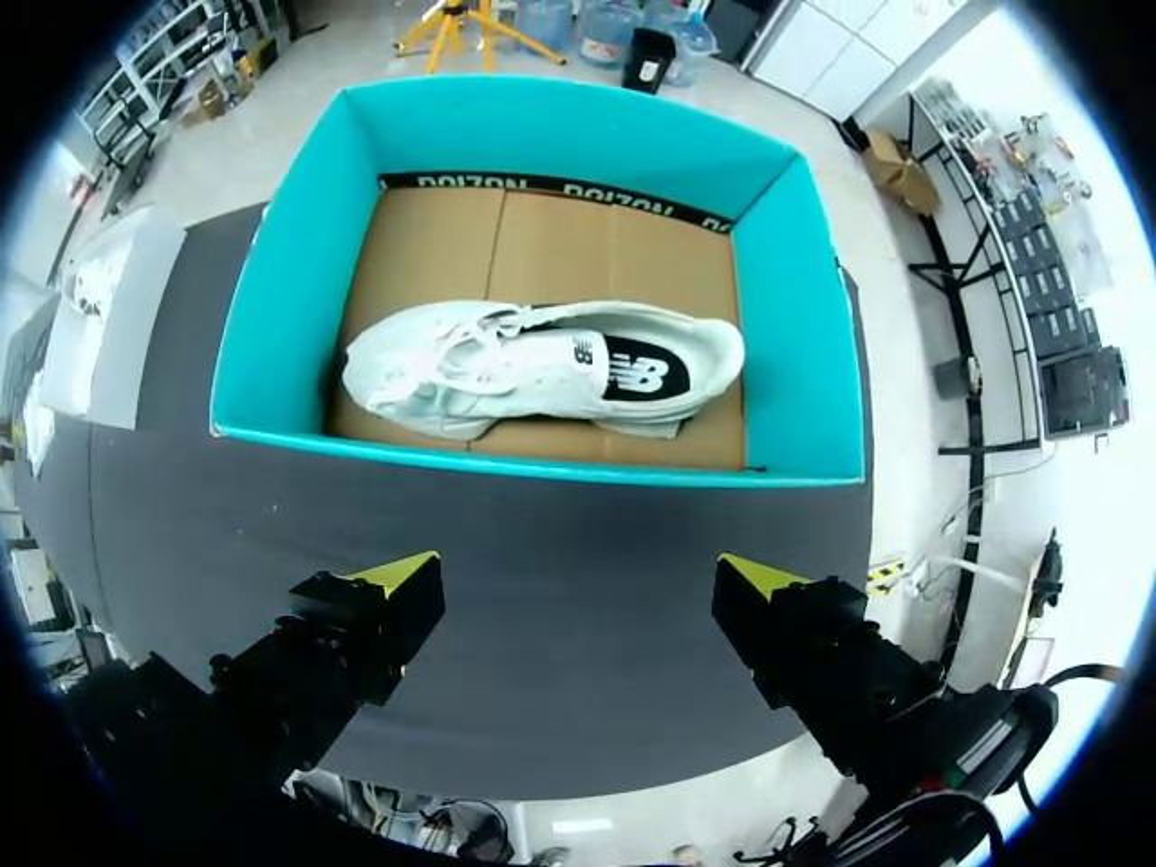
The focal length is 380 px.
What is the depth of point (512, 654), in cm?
30.0
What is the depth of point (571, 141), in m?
0.269
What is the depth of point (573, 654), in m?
0.309
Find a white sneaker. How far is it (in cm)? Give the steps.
Position in the image: (542, 367)
Endpoints: (543, 306), (543, 416)
Apparent size = 416 - 306 = 110 px
Real size ~ 7.2 cm
Distance from the camera = focal length * real size / apparent size = 380 * 7.2 / 110 = 24.9 cm
